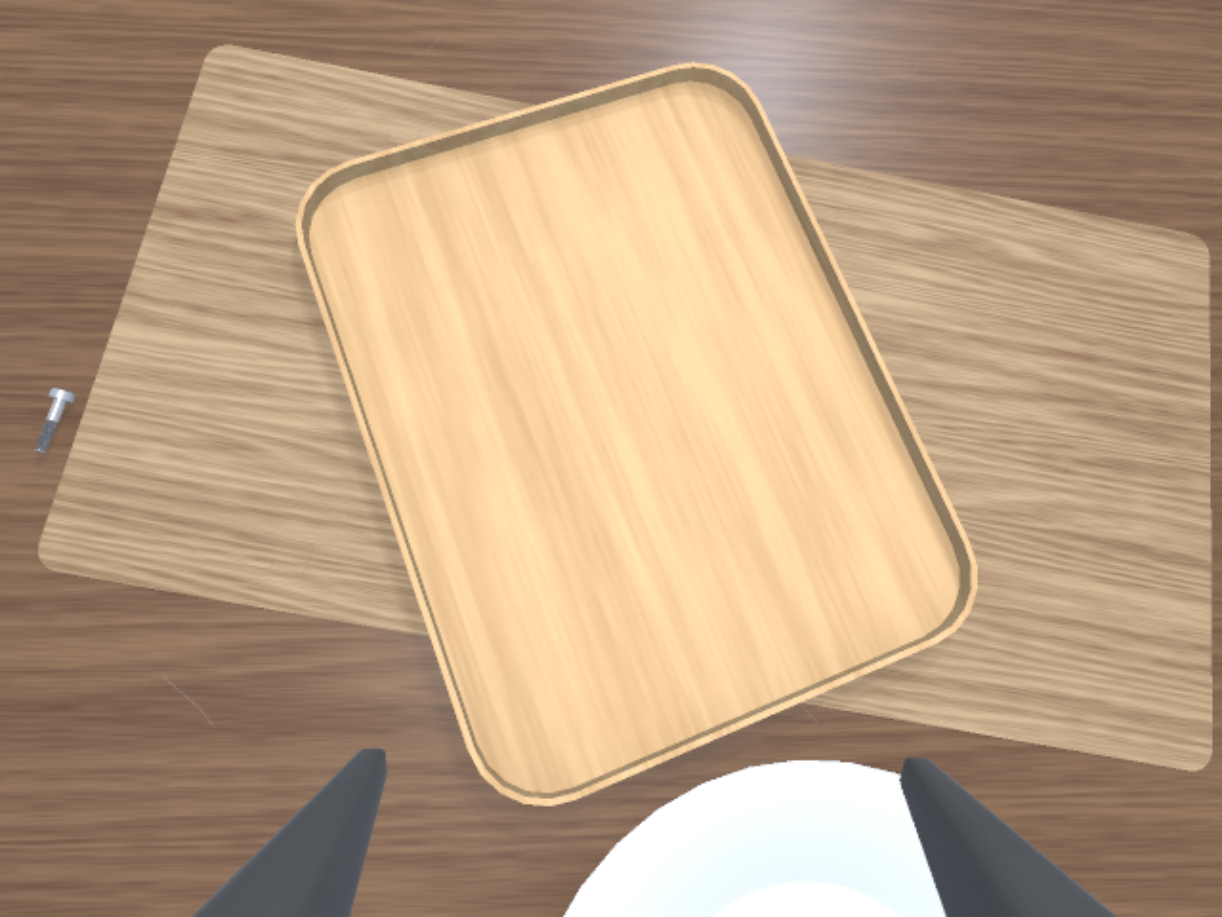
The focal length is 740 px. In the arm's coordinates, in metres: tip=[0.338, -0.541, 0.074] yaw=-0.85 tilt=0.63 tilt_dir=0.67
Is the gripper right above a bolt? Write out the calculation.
Bolt: pixel (54, 417)
Going straight down, the gripper lands at: (598, 683)
Error right in the picture ≈ -0.202 m
Error up in the picture ≈ 0.091 m
Picture right, in the arm's axes = (cos(yaw), sin(yaw)) = (cos(-0.85), sin(-0.85)) = (0.660, -0.751)
Picture up, in the arm's axes = (-sin(yaw), cos(yaw)) = (0.751, 0.660)
Move = error right × picture right + error up × picture up = -0.202 × (0.660, -0.751) + 0.091 × (0.751, 0.660) = (-0.065, 0.212) m
Goal = tip + move = (0.338, -0.541) + (-0.065, 0.212) = (0.273, -0.329) m
Length of the move = √((-0.065)² + 0.212²) = 0.222 m
Lined up (within 0.02 m)? 0.222 ≥ 0.02, so no
